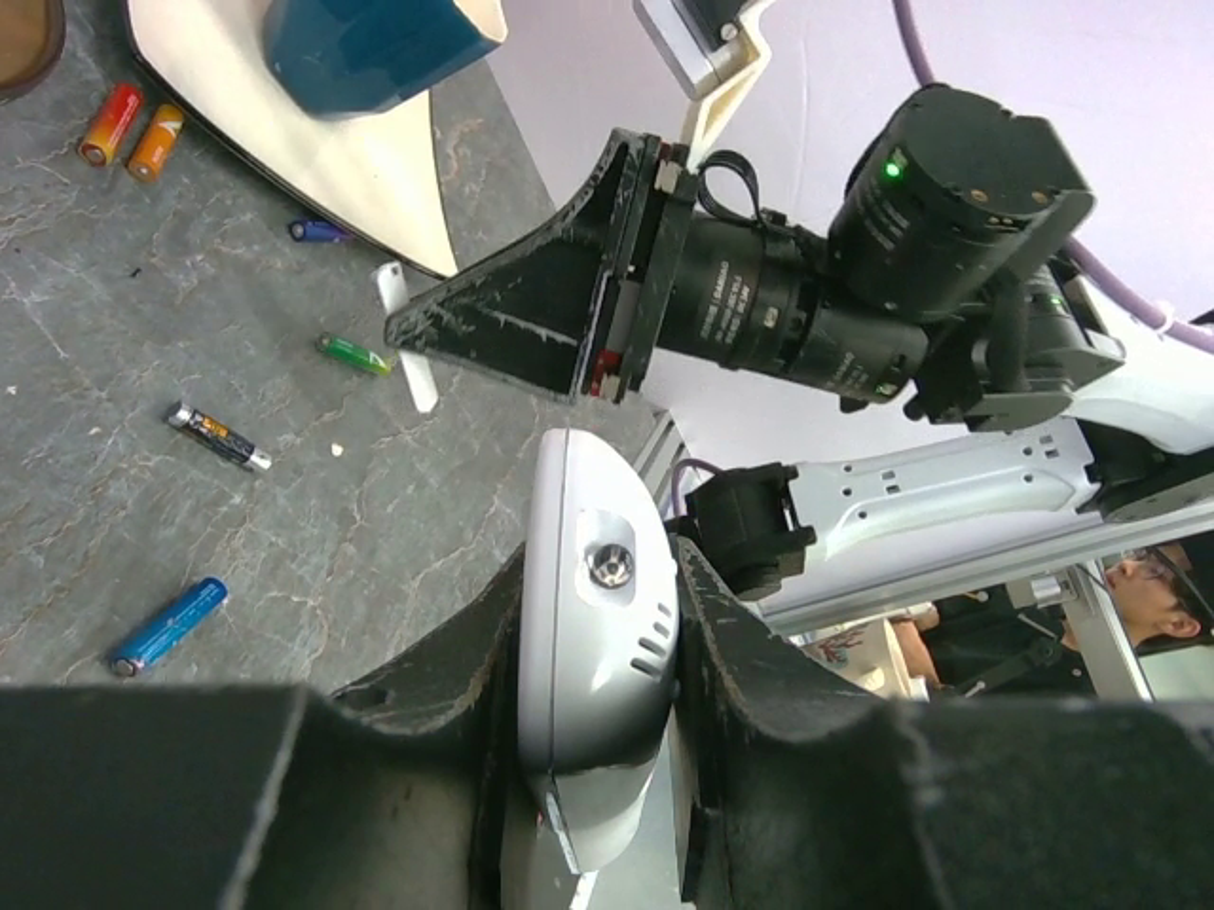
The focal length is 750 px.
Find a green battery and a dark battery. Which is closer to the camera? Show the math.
Green battery: at (338, 349), depth ≈ 37.0 cm
Dark battery: at (186, 418), depth ≈ 27.8 cm
Compare the depths: 27.8 < 37.0
Answer: dark battery
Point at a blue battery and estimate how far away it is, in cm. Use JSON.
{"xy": [154, 639], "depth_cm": 23.9}
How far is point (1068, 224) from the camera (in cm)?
24.5
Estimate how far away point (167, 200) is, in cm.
31.4
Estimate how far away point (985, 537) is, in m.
0.821
